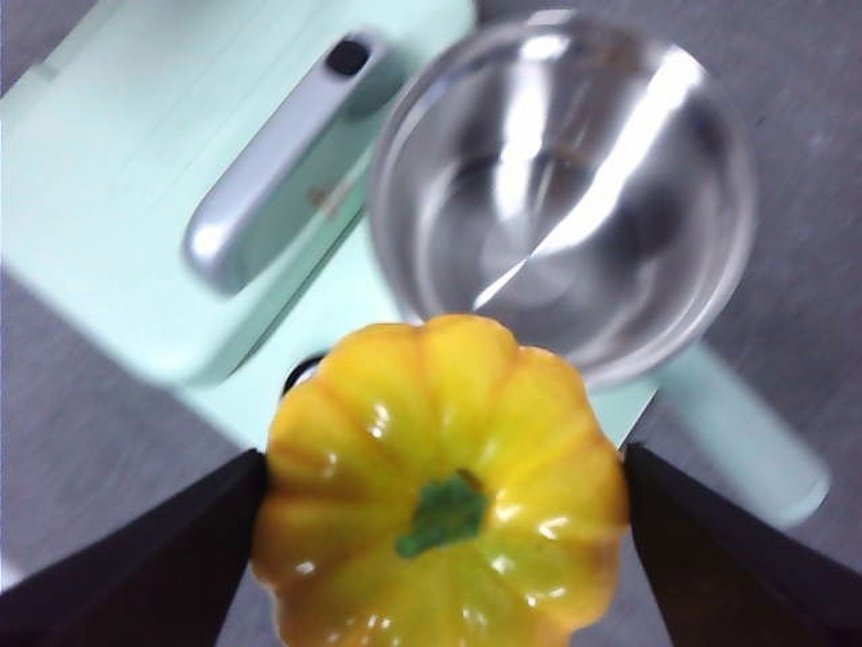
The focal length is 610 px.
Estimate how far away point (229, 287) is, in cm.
28.6
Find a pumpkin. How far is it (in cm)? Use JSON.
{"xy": [441, 460], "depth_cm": 10.3}
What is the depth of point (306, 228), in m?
0.304
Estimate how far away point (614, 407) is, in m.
0.317
